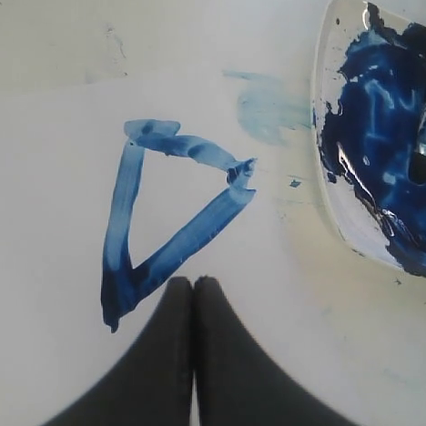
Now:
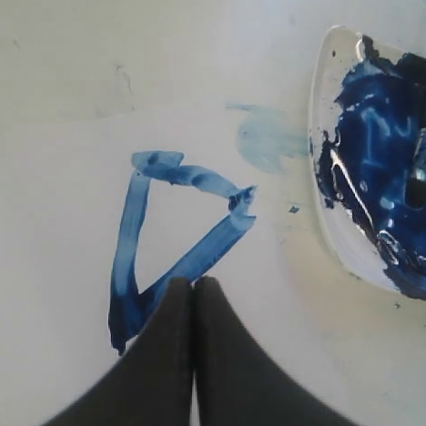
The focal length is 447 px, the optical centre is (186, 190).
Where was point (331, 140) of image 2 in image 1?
[334, 112]
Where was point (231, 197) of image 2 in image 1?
[230, 170]
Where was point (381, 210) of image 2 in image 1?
[384, 185]
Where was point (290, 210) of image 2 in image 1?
[291, 184]
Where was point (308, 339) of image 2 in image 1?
[307, 316]
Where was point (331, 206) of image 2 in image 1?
[334, 180]
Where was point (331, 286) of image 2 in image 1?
[332, 262]
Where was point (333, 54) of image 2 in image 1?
[337, 22]
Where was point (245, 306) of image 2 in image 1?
[243, 282]
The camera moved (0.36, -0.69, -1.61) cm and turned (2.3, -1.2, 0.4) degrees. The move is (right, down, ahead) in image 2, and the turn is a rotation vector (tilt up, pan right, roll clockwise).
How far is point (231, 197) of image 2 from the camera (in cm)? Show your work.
Same point in image 1: (230, 170)
Lens distortion: small
Corrected for the turn = (230, 170) rotated by (-2.3, 1.2, -0.4) degrees = (239, 188)
Parallax in y = 188 - 197 = -9 px, too small to triangulate
Estimated depth ≈ 32.1 cm
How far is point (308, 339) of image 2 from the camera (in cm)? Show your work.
Same point in image 1: (307, 316)
Lens distortion: small
Corrected for the turn = (307, 316) rotated by (-2.3, 1.2, -0.4) degrees = (320, 336)
Parallax in x = 320 - 308 = 12 px
Pixels from centre = 320 - 186 = 134 px
Depth = (focal length · move right - pixels from centre · move ahead) / parallax = (447 · 0.36 - 134 · (-1.61)) / 12 = (160.92 - (-215.74)) / 12 = 376.66 / 12 = 31.4 cm
